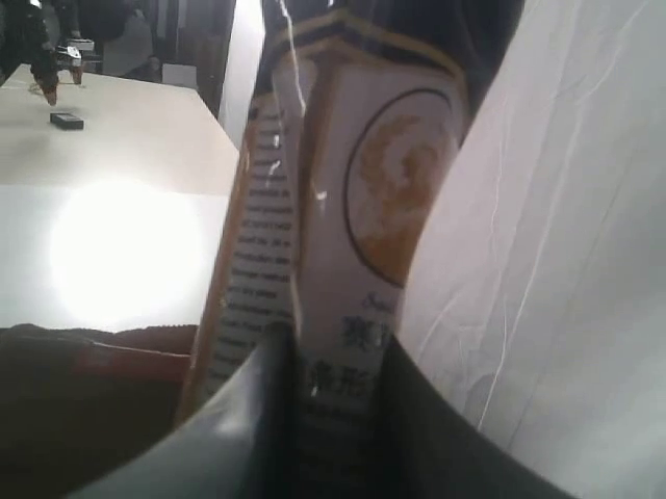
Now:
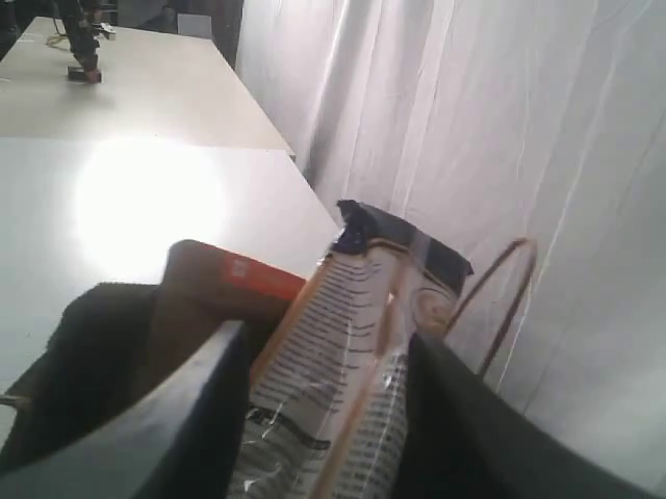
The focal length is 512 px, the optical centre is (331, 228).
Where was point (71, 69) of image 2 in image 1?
[53, 116]
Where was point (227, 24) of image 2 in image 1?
[211, 74]
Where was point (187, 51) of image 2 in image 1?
[171, 100]
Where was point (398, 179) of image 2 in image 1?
hidden
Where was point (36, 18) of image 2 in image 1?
[21, 65]
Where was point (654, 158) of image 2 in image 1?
[618, 215]
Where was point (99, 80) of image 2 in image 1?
[81, 127]
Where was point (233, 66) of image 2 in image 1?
[216, 114]
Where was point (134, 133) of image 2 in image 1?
[115, 180]
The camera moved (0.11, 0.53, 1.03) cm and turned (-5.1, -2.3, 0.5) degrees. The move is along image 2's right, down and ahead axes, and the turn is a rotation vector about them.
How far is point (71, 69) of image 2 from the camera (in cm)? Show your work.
Match in image 1: (53, 116)
Lens distortion: small
With the camera's turn undone = (53, 116) rotated by (5.1, 2.3, -0.5) degrees = (72, 72)
Disparity in y = 72 - 69 = 3 px, too small to triangulate
Depth by eye ≈ 150.3 cm
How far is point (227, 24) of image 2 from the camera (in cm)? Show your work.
Match in image 1: (211, 74)
Lens distortion: small
With the camera's turn undone = (211, 74) rotated by (5.1, 2.3, -0.5) degrees = (228, 25)
Disparity in x = 228 - 227 = 1 px, too small to triangulate
Depth by eye ≈ 251.5 cm
